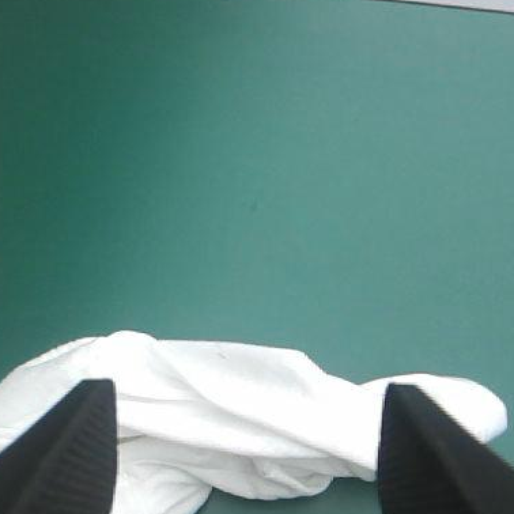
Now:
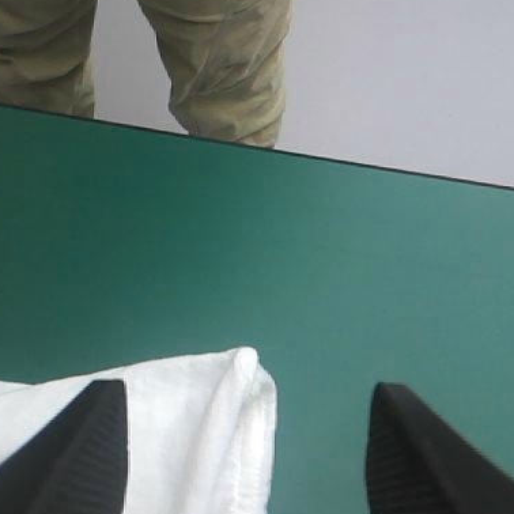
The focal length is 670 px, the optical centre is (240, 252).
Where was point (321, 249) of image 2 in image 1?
[296, 84]
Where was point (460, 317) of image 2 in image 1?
[423, 136]
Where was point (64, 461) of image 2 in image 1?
on the gripper
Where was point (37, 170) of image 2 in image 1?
[31, 27]
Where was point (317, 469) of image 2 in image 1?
[293, 263]
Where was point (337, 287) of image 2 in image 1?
[311, 116]
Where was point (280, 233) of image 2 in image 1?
[258, 72]
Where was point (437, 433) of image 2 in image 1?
on the gripper
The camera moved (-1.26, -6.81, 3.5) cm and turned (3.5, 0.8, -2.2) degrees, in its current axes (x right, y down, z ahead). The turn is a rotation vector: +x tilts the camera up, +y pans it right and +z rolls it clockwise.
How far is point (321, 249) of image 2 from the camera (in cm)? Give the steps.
In image 1: (296, 84)
Lens distortion: small
Without the rotation = (296, 84) rotated by (-3.5, -0.8, 2.2) degrees = (291, 129)
Parallax in y = 129 - 249 = -120 px
Pixels from centre = 129 - 252 = -123 px
Depth = (focal length * move down - pixels from centre * move ahead) / parallax = (670 * (-6.81) - (-123) * 3.5) / (-120) = (-4562.7 - (-430.5)) / (-120) = -4132.2 / (-120) = 34.4 cm
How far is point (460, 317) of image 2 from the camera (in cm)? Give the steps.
In image 1: (423, 136)
Lens distortion: small
Without the rotation = (423, 136) rotated by (-3.5, -0.8, 2.2) degrees = (415, 185)
Parallax in y = 185 - 317 = -132 px
Pixels from centre = 185 - 252 = -67 px
Depth = (focal length * move down - pixels from centre * move ahead) / parallax = (670 * (-6.81) - (-67) * 3.5) / (-132) = (-4562.7 - (-234.5)) / (-132) = -4328.2 / (-132) = 32.8 cm
